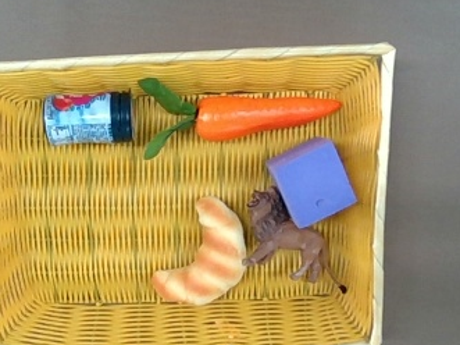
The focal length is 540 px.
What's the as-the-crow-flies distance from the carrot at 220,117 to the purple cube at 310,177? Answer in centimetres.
10.0 cm
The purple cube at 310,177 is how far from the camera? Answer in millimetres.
486 mm
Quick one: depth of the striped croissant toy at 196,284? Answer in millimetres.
535 mm
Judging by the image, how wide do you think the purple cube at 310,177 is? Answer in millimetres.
61 mm
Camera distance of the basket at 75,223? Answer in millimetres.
554 mm
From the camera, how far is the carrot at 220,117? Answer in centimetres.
50.0 cm
